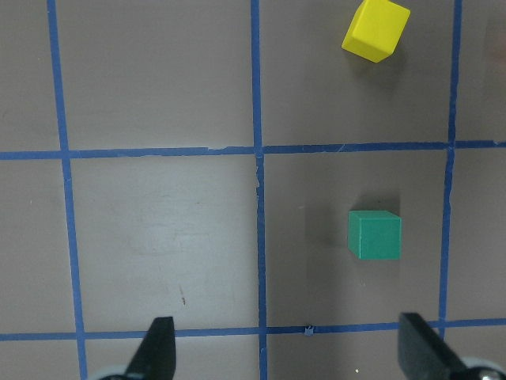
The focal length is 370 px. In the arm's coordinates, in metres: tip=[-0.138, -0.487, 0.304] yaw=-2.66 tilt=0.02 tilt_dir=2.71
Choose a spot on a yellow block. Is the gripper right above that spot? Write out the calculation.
Yellow block: at (378, 23)
Where the gripper would land: (261, 206)
Gap right in the picture ≈ 0.123 m
Gap up in the picture ≈ 0.205 m
Picture right, in the arm's axes = (cos(yaw), sin(yaw)) = (cos(-2.66), sin(-2.66)) = (-0.886, -0.463)
Picture up, in the arm's axes = (-sin(yaw), cos(yaw)) = (0.463, -0.886)
Move = gap right × picture right + gap up × picture up = 0.123 × (-0.886, -0.463) + 0.205 × (0.463, -0.886) = (-0.014, -0.239) m
New position = tip + move = (-0.138, -0.487) + (-0.014, -0.239) = (-0.152, -0.726) m
Distance to move = √((-0.014)² + (-0.239)²) = 0.239 m
Lined up (within 0.02 m)? 0.239 ≥ 0.02, so no
